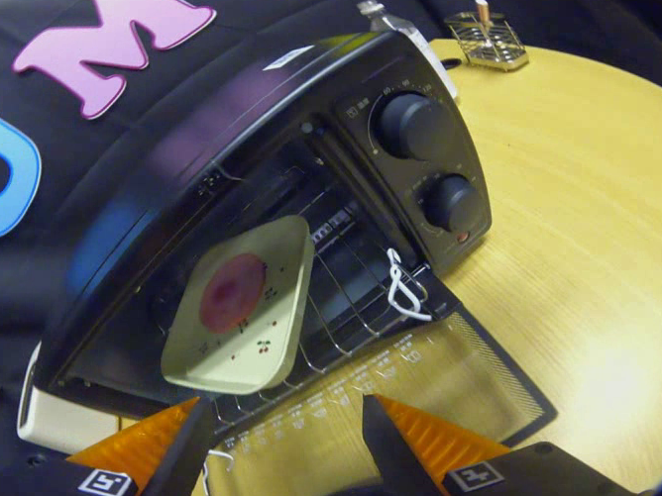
From where the picture was taken, pixel (x=426, y=427) is about 10.4 centimeters away.
From where the picture was taken, pixel (x=118, y=259) is about 12.6 centimeters away.
From where the picture was taken, pixel (x=309, y=112) is about 12.2 centimeters away.
From where the picture was taken, pixel (x=464, y=297) is about 23.2 centimeters away.
From where the picture was taken, pixel (x=518, y=288) is about 21.1 centimeters away.
From where the picture was taken, pixel (x=182, y=217) is about 12.6 centimeters away.
From where the picture was taken, pixel (x=228, y=423) is about 22.1 centimeters away.
The distance of pixel (x=464, y=297) from pixel (x=309, y=112) is about 18.7 centimeters.
